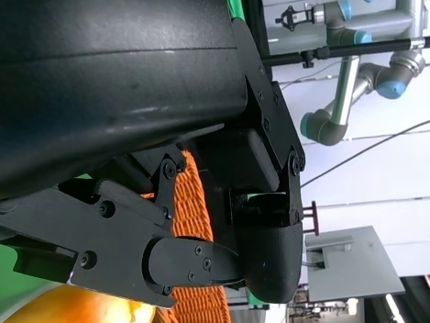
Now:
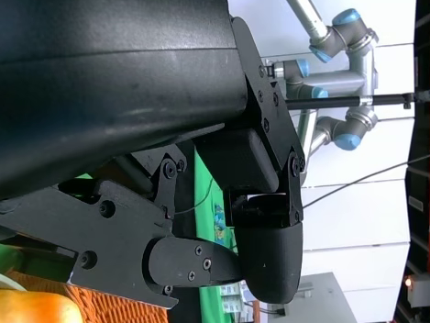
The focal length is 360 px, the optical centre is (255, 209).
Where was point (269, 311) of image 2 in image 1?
[308, 264]
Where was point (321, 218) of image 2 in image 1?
[362, 171]
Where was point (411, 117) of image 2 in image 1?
out of view
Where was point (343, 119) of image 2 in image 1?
[387, 65]
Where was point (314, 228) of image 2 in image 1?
[353, 182]
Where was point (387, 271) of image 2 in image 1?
[429, 224]
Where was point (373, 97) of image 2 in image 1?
[425, 39]
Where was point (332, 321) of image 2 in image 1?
[372, 274]
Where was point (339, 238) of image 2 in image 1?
[380, 191]
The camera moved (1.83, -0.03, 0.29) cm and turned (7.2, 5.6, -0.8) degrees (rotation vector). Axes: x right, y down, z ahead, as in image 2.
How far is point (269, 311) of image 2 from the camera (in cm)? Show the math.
Match in image 1: (308, 264)
Lens distortion: small
Without the rotation = (308, 264) rotated by (-7.2, -5.6, 0.8) degrees = (272, 311)
Parallax in x = 272 - 269 = 3 px, too small to triangulate
Depth ~ 157.2 cm
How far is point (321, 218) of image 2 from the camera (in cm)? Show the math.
Match in image 1: (362, 171)
Lens distortion: small
Without the rotation = (362, 171) rotated by (-7.2, -5.6, 0.8) degrees = (324, 218)
Parallax in x = 324 - 321 = 3 px, too small to triangulate
Depth ~ 222.8 cm
